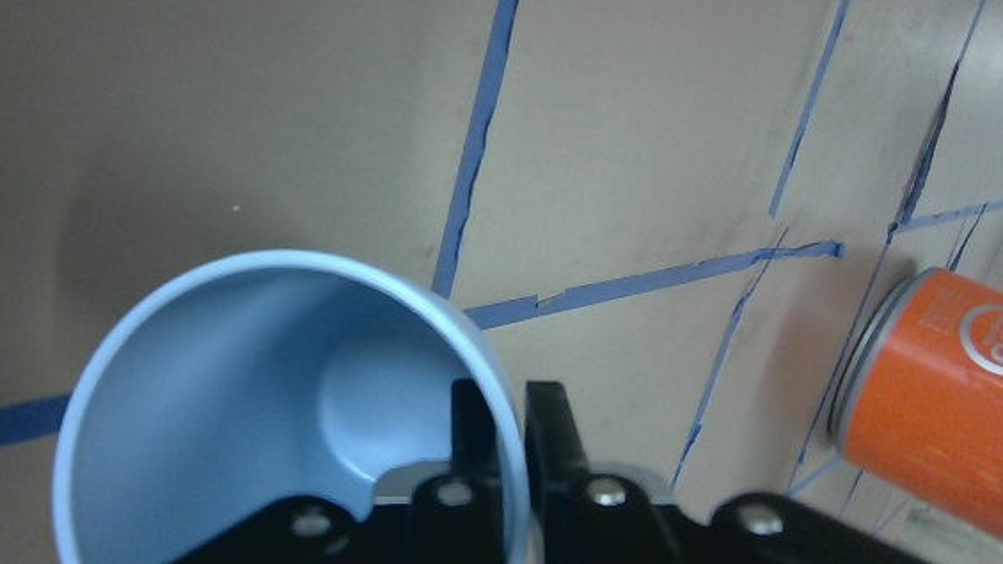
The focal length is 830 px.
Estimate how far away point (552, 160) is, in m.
0.283
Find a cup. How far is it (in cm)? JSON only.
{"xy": [270, 375], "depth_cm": 20.2}
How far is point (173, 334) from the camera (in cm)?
16.4
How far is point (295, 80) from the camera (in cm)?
19.9
